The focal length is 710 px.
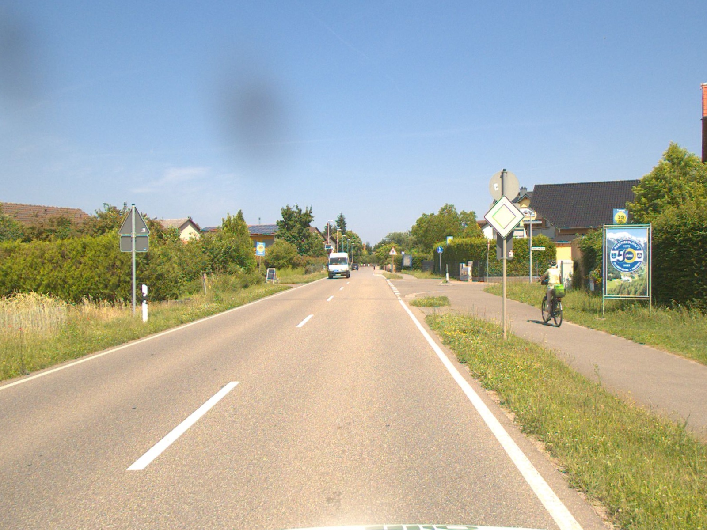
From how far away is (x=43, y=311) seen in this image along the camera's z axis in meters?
17.5

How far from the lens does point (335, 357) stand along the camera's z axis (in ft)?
38.4

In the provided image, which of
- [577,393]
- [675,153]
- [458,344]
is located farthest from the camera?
[675,153]

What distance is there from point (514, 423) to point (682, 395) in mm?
4641

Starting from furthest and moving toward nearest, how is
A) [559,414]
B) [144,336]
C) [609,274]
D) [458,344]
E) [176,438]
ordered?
[609,274] > [144,336] > [458,344] > [559,414] > [176,438]

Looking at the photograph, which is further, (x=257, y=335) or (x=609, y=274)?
(x=609, y=274)

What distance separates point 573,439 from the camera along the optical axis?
601cm

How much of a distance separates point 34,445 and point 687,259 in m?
19.8

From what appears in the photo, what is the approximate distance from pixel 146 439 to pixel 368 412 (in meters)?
2.21

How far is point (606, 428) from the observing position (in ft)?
21.5

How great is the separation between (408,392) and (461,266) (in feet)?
171

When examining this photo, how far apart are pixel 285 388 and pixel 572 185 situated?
6079 cm

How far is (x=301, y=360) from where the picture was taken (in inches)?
446

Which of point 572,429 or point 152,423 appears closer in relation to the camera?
point 572,429

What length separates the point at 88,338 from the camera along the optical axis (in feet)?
47.2

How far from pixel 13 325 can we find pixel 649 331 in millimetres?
15303

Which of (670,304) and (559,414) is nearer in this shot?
(559,414)

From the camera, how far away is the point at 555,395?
26.4 ft

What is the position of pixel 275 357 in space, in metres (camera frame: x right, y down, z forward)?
(-1.26, 1.45, 11.74)

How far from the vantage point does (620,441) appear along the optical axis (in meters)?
6.00

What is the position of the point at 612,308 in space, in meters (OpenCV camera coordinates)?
(8.41, 1.34, 22.80)

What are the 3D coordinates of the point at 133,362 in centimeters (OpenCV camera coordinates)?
(-358, 152, 1181)

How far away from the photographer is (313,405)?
7.81m
